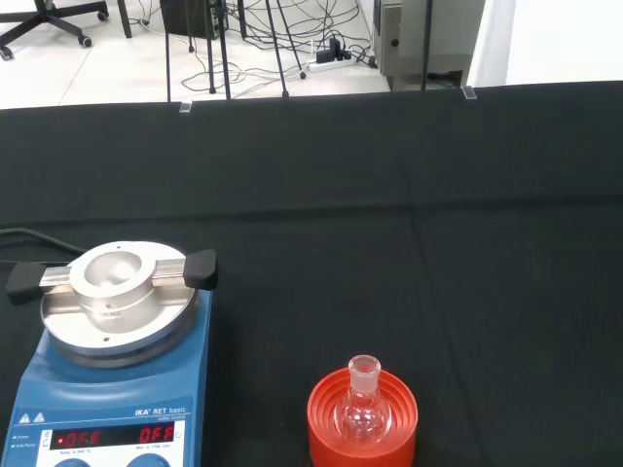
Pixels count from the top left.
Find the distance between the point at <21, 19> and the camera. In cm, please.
Approx. 310.9 cm
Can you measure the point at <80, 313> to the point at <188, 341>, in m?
Approx. 0.100 m
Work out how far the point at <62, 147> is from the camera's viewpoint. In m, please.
Approx. 0.936 m
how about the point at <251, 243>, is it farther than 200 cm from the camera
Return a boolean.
False
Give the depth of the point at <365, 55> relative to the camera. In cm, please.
Approx. 282.3 cm
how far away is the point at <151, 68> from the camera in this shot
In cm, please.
Approx. 284.8 cm
